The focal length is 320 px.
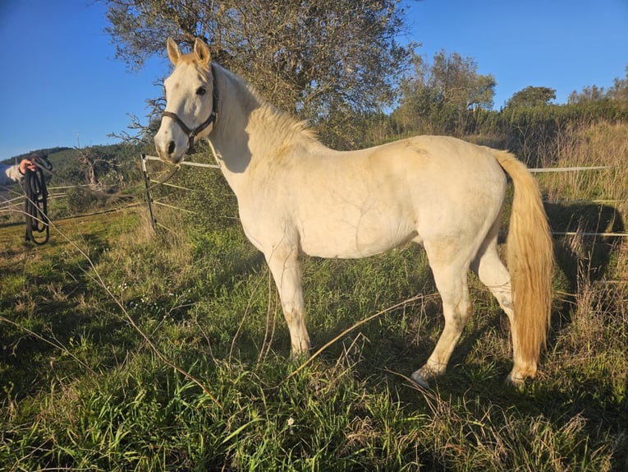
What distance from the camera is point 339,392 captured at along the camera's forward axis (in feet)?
6.30

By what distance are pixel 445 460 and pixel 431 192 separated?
1.55 metres

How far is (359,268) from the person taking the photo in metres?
4.34

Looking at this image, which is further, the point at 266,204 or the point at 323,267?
the point at 323,267

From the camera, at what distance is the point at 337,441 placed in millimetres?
1636

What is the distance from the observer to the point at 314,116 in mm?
5578

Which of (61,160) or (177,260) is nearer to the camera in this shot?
(177,260)

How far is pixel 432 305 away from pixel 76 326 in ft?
12.6

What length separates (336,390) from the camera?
6.24ft

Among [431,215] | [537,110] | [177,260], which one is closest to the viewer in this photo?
[431,215]

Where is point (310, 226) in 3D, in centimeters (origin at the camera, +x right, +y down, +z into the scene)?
(-3, -7, 250)

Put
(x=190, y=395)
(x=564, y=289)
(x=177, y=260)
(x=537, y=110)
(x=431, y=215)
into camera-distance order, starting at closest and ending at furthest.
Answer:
(x=190, y=395)
(x=431, y=215)
(x=564, y=289)
(x=177, y=260)
(x=537, y=110)

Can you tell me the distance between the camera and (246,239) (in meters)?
5.60

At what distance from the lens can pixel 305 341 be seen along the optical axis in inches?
104

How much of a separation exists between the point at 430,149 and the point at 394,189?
38cm

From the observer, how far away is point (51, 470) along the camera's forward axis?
1.45m

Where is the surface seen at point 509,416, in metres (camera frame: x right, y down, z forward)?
(1.24, 1.15, 2.03)

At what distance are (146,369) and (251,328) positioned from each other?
1178mm

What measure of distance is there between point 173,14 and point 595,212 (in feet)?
25.9

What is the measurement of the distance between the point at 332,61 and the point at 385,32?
1382 mm

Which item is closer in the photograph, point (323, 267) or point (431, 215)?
point (431, 215)

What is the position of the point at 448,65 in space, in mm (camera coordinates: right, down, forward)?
(7554, -9557, 17944)

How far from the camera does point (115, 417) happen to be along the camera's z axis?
168 cm
